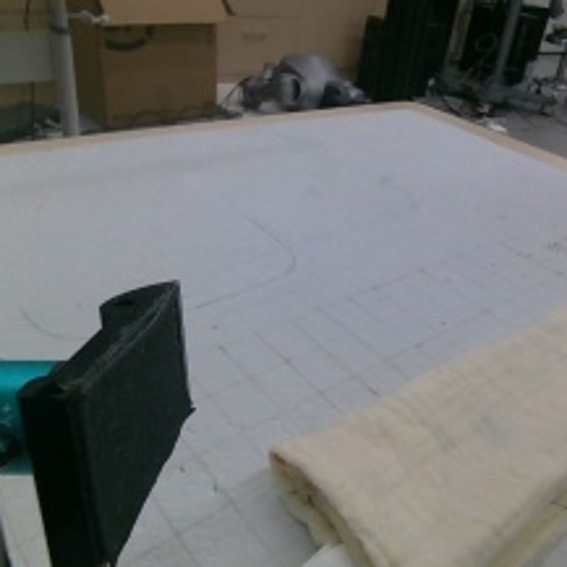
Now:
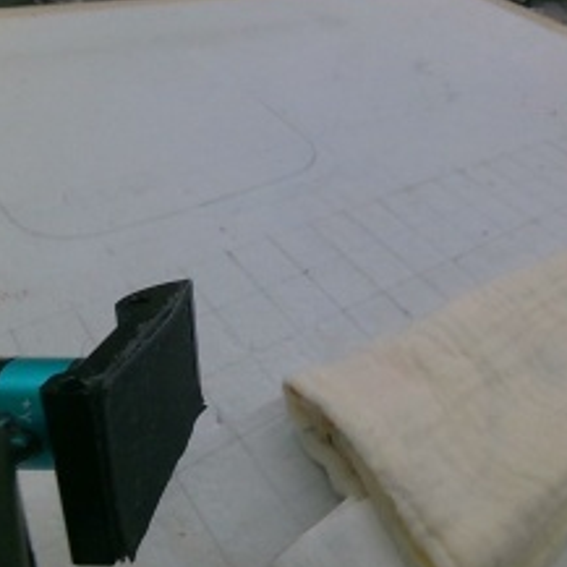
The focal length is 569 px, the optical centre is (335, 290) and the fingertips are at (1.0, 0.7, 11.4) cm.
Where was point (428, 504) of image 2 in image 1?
[390, 543]
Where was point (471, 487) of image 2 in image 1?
[428, 531]
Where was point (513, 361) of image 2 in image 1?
[464, 429]
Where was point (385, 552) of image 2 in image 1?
out of view
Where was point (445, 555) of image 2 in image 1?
out of view
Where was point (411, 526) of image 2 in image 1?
[376, 561]
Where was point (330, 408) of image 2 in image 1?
[308, 469]
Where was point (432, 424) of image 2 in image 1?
[395, 481]
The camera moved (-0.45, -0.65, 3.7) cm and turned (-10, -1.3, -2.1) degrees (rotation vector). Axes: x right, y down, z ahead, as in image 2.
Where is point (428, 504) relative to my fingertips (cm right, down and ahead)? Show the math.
Match in image 1: (390, 543)
Lens distortion: small
Corrected for the turn = (390, 543) rotated by (10, 1.3, 2.1) degrees = (392, 434)
Shift in y = 434 - 504 = -70 px
Pixels from centre = 434 - 290 = 144 px
Depth = (focal length * move down - pixels from centre * move ahead) / shift = (569 * (-0.65) - 144 * 3.7) / (-70) = (-369.85 - 532.8) / (-70) = -902.65 / (-70) = 12.9 cm
Right of the camera = (x - centre x) * depth / focal length = (428 - 335) * 12.9 / 569 = 2.1 cm
Down from the camera = (y - centre y) * depth / focal length = (504 - 290) * 12.9 / 569 = 4.9 cm
From the fingertips = (right, down, depth) - fingertips = (2.1, 4.9, 12.9) - (1.0, 0.7, 11.4) = (1.1, 4.2, 1.5) cm
Between the fingers? no
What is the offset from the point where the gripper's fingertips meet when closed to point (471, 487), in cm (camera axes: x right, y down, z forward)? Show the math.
Match in image 1: (428, 531)
Lens distortion: small
Corrected for the turn = (428, 531) rotated by (10, 1.3, 2.1) degrees = (429, 425)
Shift in y = 425 - 487 = -62 px
Pixels from centre = 425 - 290 = 135 px
Depth = (focal length * move down - pixels from centre * move ahead) / shift = (569 * (-0.65) - 135 * 3.7) / (-62) = (-369.85 - 499.5) / (-62) = -869.35 / (-62) = 14.0 cm
Right of the camera = (x - centre x) * depth / focal length = (471 - 335) * 14.0 / 569 = 3.3 cm
Down from the camera = (y - centre y) * depth / focal length = (487 - 290) * 14.0 / 569 = 4.8 cm
From the fingertips = (right, down, depth) - fingertips = (3.3, 4.8, 14.0) - (1.0, 0.7, 11.4) = (2.3, 4.1, 2.6) cm
Between the fingers? no
